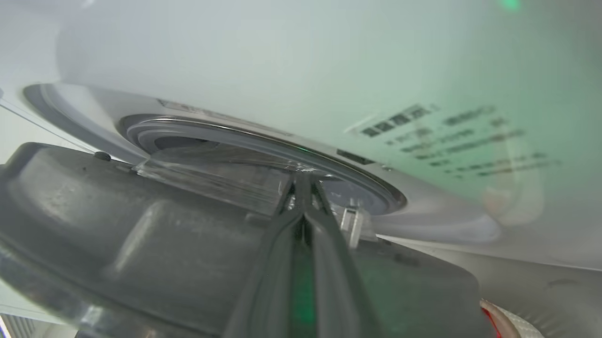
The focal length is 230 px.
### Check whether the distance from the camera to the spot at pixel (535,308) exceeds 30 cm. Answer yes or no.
yes

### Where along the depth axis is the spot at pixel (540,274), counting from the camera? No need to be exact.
38 cm

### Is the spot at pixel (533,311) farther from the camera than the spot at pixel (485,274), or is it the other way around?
the spot at pixel (485,274)

